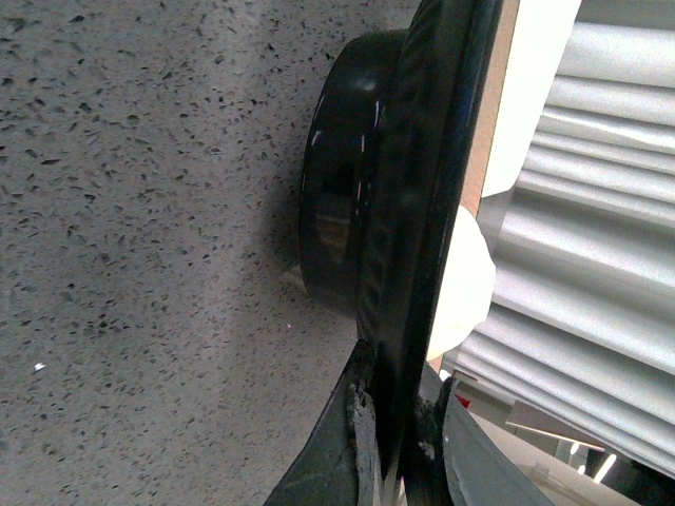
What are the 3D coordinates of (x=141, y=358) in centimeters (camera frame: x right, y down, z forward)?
(-7.0, 3.6, 15.0)

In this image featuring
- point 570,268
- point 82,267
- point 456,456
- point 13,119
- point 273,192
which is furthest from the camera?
point 570,268

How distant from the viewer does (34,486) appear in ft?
0.429

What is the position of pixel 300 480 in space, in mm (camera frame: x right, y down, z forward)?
(-6, 32, 60)

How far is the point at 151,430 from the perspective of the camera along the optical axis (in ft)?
0.551

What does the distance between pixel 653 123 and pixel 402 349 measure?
0.561 metres

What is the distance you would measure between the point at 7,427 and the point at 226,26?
0.433ft

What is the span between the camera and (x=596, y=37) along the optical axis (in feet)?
1.592

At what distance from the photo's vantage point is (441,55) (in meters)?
0.064

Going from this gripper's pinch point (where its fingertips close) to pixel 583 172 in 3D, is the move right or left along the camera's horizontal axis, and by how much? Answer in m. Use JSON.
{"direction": "right", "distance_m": 0.305}

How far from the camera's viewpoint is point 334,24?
0.164 meters

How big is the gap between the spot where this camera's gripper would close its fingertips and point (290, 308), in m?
0.133

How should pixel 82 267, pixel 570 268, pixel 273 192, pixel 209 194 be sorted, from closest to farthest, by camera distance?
pixel 82 267 → pixel 209 194 → pixel 273 192 → pixel 570 268

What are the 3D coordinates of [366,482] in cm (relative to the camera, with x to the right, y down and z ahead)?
(0.4, 3.2, 6.0)

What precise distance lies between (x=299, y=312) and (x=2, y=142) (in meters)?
0.164

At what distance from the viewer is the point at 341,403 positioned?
7.5 cm

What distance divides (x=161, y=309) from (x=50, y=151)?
0.066 metres

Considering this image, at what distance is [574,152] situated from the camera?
0.535 metres

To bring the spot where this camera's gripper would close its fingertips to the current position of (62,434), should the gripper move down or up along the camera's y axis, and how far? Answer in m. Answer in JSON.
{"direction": "down", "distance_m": 0.034}

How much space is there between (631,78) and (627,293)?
0.276 m

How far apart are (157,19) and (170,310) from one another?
0.094 m

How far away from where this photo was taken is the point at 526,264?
63.4 cm

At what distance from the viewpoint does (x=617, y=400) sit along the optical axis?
1.959 feet

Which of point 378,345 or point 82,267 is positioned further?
point 82,267

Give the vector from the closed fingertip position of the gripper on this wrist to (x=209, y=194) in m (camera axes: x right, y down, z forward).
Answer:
(-0.053, -0.045, 0.048)

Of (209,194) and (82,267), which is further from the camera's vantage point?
(209,194)

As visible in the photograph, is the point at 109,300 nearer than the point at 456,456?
No
